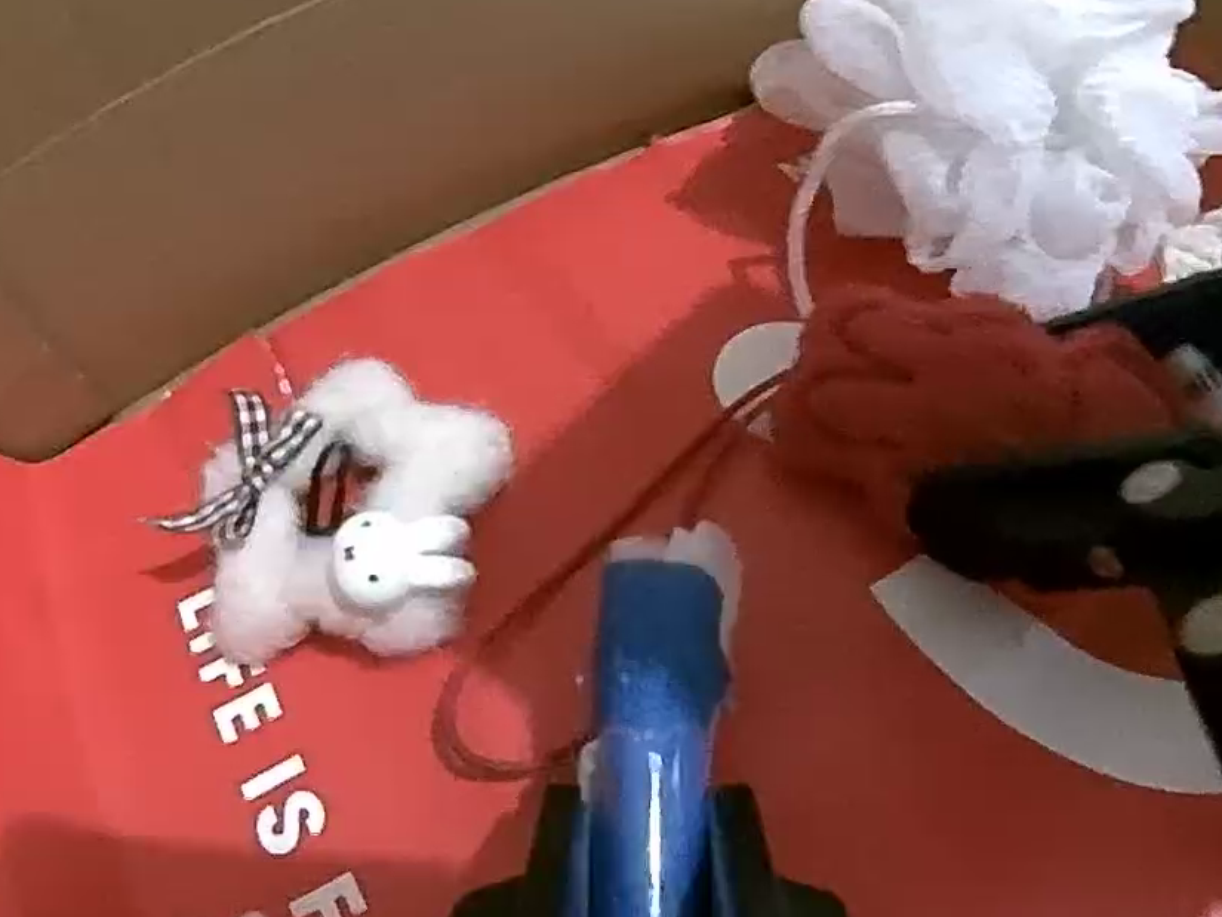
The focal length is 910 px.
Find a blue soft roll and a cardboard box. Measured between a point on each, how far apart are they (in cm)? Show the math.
Blue soft roll: at (648, 742), depth ~ 11.3 cm
Cardboard box: at (289, 2), depth ~ 12.8 cm
Offset in the image plane ~ 13.8 cm
Depth offset = 12.8 - 11.3 = 1.5 cm
Distance = sqrt(offset in the image plane**2 + depth offset**2) = sqrt(13.8**2 + 1.5**2) = 13.9 cm
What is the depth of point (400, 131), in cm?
16.4
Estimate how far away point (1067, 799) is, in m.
0.13
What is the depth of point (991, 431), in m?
0.13
